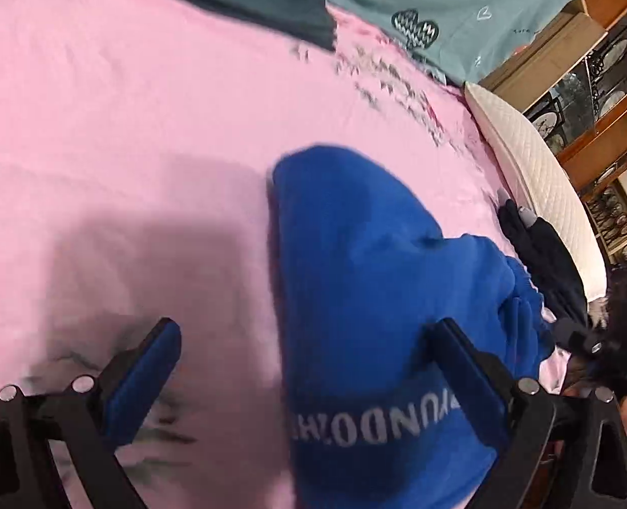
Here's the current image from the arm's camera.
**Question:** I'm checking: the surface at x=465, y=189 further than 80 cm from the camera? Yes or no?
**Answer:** No.

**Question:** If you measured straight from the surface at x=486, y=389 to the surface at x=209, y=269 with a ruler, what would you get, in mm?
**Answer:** 125 mm.

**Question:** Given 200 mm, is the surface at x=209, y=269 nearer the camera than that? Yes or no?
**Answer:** Yes.

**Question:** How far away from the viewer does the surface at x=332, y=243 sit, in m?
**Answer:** 0.133 m.

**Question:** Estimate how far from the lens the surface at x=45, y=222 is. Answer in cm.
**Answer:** 10.0 cm.

